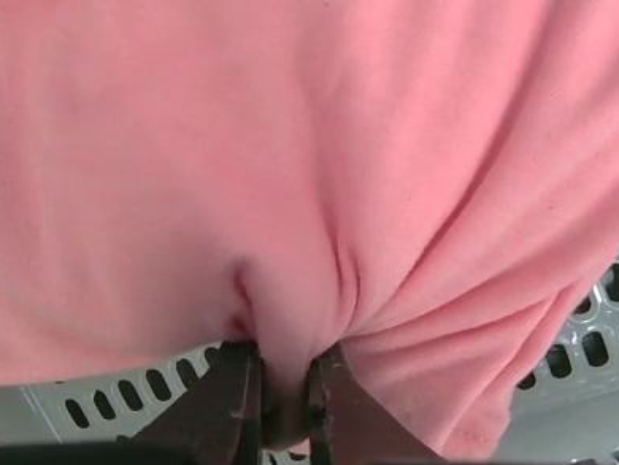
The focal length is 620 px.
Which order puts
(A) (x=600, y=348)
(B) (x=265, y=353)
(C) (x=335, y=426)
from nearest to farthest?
(C) (x=335, y=426) → (B) (x=265, y=353) → (A) (x=600, y=348)

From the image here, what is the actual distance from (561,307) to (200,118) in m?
0.087

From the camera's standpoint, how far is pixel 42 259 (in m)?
0.129

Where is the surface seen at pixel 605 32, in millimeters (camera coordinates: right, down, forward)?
(57, -38, 121)

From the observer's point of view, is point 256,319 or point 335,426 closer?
point 335,426

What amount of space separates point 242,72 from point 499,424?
100mm

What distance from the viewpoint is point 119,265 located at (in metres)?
0.127

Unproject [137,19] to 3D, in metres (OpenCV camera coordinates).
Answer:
(-0.034, -0.042, 0.123)

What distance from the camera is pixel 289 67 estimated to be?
0.402 feet

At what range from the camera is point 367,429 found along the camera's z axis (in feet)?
0.271

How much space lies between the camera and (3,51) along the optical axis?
0.126 metres

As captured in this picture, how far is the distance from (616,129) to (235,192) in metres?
0.076

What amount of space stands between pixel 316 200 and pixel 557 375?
0.091 metres

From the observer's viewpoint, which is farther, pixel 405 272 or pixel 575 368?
pixel 575 368

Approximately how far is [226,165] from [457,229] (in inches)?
1.87

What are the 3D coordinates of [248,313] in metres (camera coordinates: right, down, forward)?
(-0.012, 0.016, 0.124)

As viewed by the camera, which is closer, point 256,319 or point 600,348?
point 256,319

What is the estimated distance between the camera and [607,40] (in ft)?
0.396

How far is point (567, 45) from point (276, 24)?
0.056m

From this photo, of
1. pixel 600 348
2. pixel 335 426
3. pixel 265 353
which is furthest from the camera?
pixel 600 348

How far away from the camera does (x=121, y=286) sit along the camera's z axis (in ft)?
0.420

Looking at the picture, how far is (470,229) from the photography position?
0.123m

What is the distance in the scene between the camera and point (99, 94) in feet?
0.408
